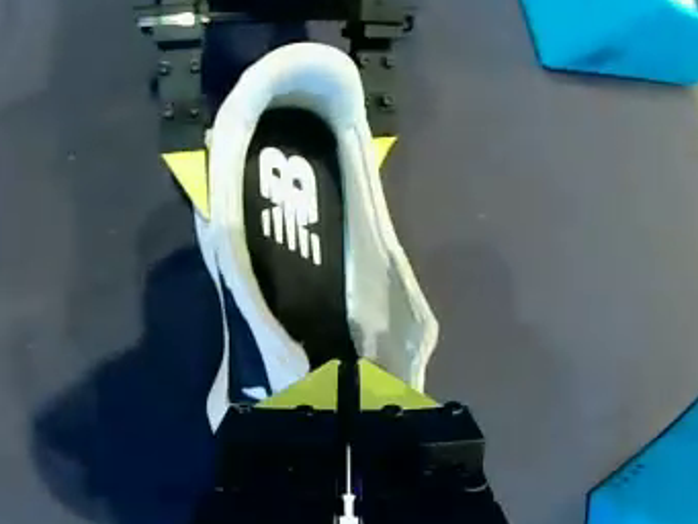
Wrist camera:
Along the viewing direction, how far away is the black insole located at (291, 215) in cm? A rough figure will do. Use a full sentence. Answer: The depth of the black insole located at (291, 215) is 22 cm.
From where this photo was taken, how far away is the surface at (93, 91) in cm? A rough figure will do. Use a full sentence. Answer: From the viewpoint of this photo, the surface at (93, 91) is 22 cm away.
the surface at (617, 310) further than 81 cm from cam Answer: no
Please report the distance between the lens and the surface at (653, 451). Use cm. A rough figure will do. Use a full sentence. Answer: From the lens, the surface at (653, 451) is about 36 cm away.
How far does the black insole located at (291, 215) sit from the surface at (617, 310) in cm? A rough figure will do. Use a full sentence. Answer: The real-world distance between the surface at (617, 310) and the black insole located at (291, 215) is approximately 31 cm.
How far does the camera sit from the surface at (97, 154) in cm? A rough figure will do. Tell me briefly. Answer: The surface at (97, 154) is at a depth of 22 cm.
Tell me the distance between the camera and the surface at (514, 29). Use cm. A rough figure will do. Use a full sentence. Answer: The camera is separated from the surface at (514, 29) by 31 cm.
